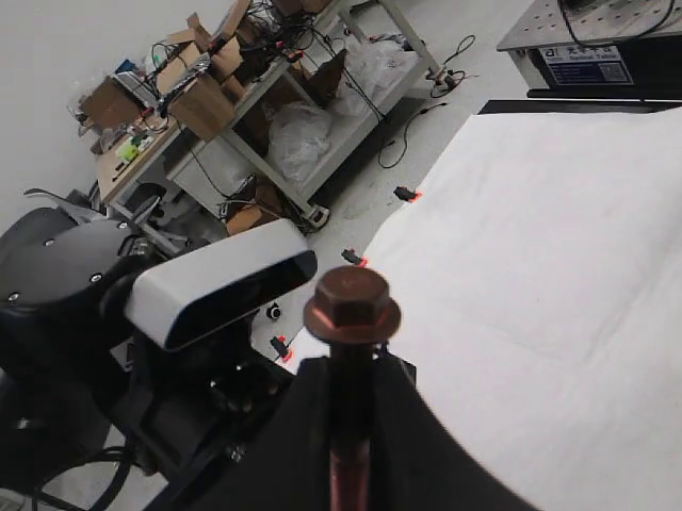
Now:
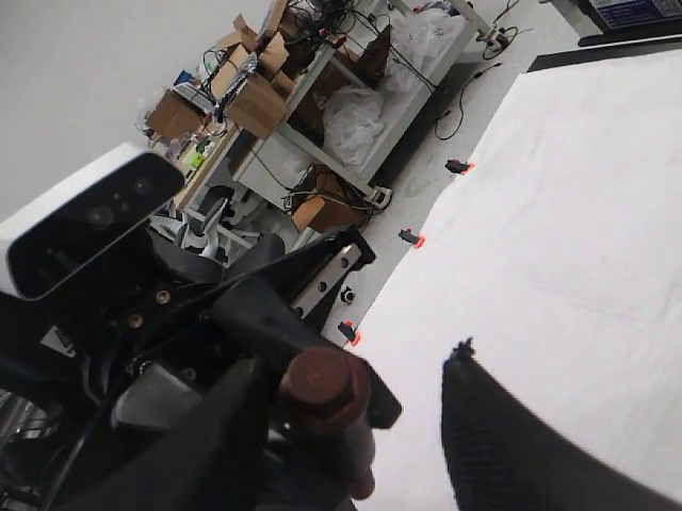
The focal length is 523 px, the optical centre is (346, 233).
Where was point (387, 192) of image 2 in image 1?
[325, 211]
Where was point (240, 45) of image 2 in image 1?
[192, 43]
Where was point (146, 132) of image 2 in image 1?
[78, 117]
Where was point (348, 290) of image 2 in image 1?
[276, 306]
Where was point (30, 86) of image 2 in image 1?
out of view
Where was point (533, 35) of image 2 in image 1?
[479, 82]
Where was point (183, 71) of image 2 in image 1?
[127, 60]
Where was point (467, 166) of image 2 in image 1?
[415, 195]
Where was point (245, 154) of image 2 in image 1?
[184, 154]
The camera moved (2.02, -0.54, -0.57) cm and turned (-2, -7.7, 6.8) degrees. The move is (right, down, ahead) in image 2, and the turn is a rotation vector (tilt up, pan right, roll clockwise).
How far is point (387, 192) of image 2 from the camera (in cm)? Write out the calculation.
In image 1: (325, 211)
Lens distortion: small
Without the rotation = (325, 211) rotated by (2, 7.7, -6.8) degrees = (392, 191)
Parallax in x = 392 - 387 = 5 px, too small to triangulate
Depth ≈ 265.8 cm
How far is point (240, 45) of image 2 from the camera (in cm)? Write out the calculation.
In image 1: (192, 43)
Lens distortion: small
Without the rotation = (192, 43) rotated by (2, 7.7, -6.8) degrees = (243, 44)
Parallax in x = 243 - 240 = 3 px, too small to triangulate
Depth ≈ 291.0 cm
